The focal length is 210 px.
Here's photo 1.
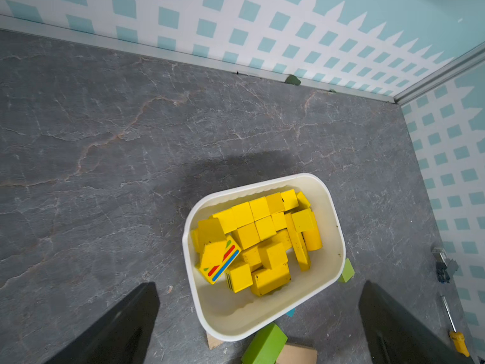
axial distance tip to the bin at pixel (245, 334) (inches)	3.1
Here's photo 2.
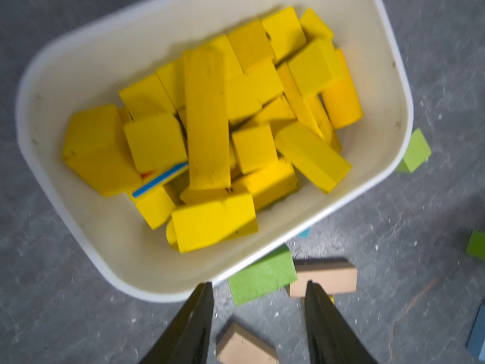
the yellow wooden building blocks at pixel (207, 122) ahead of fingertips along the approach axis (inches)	3.6
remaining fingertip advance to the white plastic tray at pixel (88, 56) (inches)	3.2
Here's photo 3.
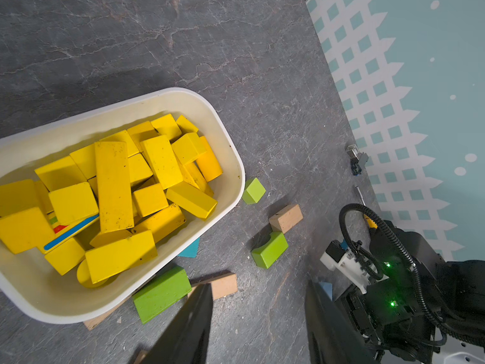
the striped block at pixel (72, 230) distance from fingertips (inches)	8.7
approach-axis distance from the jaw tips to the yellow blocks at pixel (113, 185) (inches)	5.4
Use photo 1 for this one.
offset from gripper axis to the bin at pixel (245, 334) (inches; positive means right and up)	-0.5, -6.9
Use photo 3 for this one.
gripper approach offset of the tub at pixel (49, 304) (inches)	2.0
